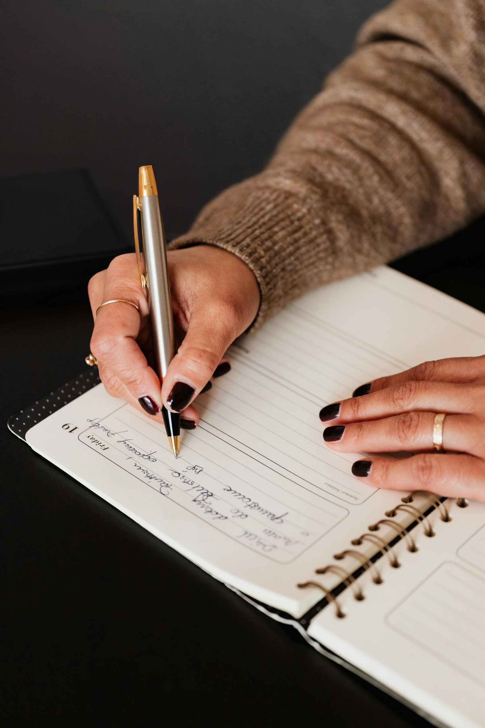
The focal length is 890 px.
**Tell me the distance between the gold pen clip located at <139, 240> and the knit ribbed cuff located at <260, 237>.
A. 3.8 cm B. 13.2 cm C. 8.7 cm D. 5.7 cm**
C

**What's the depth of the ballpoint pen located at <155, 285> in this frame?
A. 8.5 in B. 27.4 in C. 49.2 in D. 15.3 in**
D

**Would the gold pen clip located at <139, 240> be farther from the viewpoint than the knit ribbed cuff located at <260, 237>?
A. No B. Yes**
A

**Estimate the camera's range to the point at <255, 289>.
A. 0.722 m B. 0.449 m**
B

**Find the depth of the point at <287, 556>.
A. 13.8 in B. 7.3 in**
A

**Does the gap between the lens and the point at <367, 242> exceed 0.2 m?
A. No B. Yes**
B

